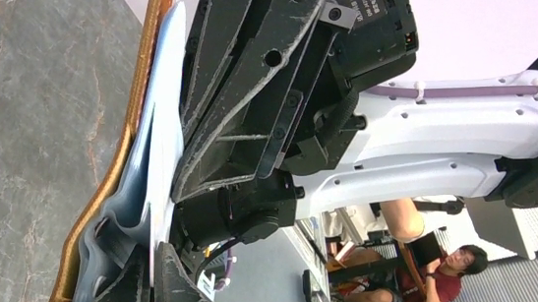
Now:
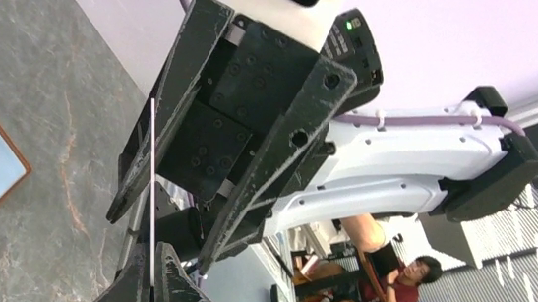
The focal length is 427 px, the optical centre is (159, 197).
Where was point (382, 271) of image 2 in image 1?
[422, 261]
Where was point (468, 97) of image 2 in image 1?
[531, 66]
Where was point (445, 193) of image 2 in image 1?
[502, 174]
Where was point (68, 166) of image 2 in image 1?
[95, 144]
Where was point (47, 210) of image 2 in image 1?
[74, 187]
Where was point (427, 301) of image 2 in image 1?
[470, 292]
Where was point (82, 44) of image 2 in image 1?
[112, 20]
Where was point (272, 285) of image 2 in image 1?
[305, 271]
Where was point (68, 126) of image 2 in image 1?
[96, 103]
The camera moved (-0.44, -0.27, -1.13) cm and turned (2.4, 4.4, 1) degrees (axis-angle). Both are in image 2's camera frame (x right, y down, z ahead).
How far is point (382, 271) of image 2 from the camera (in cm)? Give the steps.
Same point in image 1: (422, 261)
Lens distortion: small
With the camera's turn undone = (422, 261) rotated by (-2.4, -4.4, -1) degrees = (381, 272)
Parallax in x = 381 − 382 = -1 px, too small to triangulate
Depth by eye ≈ 332.9 cm
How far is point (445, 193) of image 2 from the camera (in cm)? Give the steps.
Same point in image 1: (502, 174)
Lens distortion: small
With the camera's turn undone = (502, 174) rotated by (-2.4, -4.4, -1) degrees = (450, 187)
Parallax in y = 187 − 193 = -6 px, too small to triangulate
Depth by eye ≈ 43.5 cm
